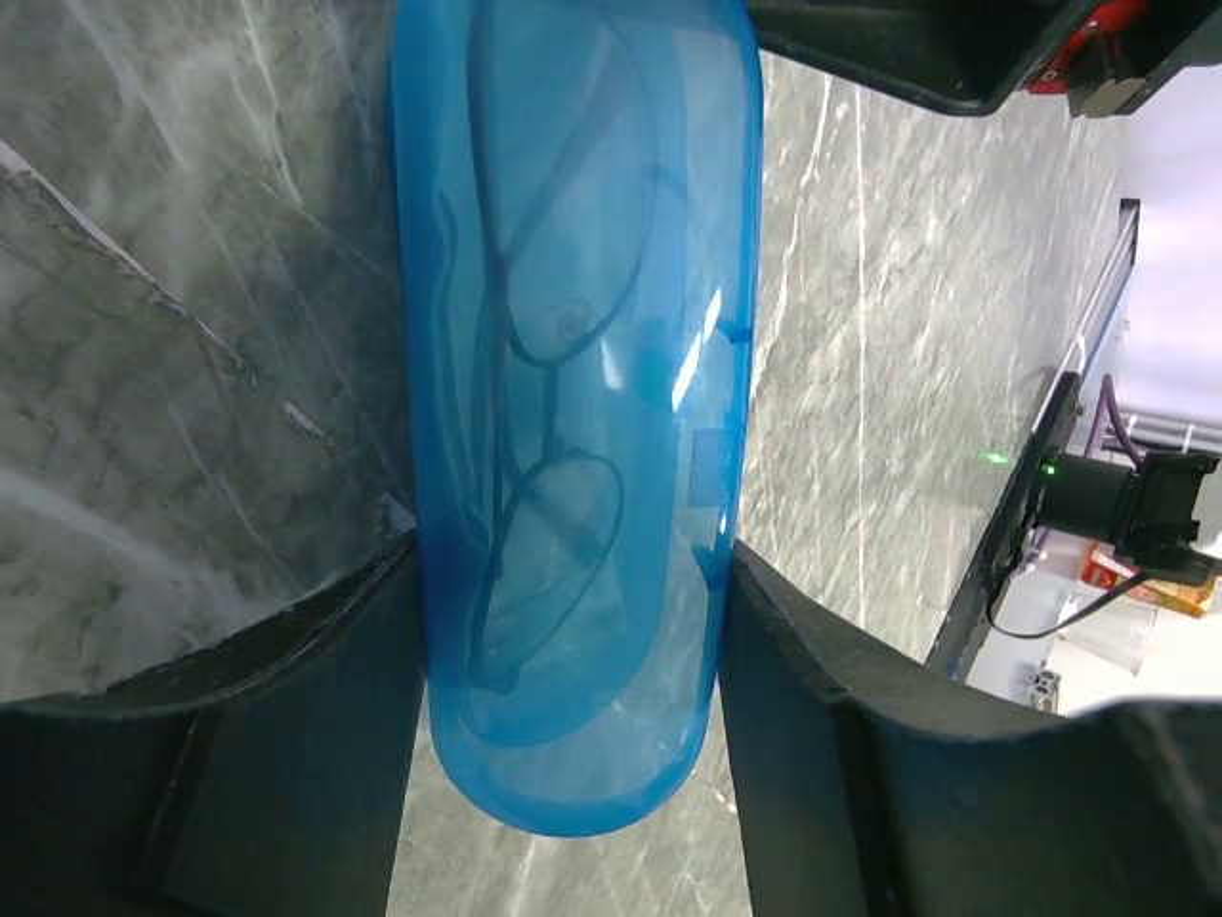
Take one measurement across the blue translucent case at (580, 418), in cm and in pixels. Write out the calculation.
Actual span ≈ 5.6 cm
Opposite edges: (413, 418), (745, 418)
Apparent span = 745 - 413 = 332 px
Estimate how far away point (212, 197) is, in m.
0.117
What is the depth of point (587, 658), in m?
0.131
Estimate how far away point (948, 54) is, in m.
0.123
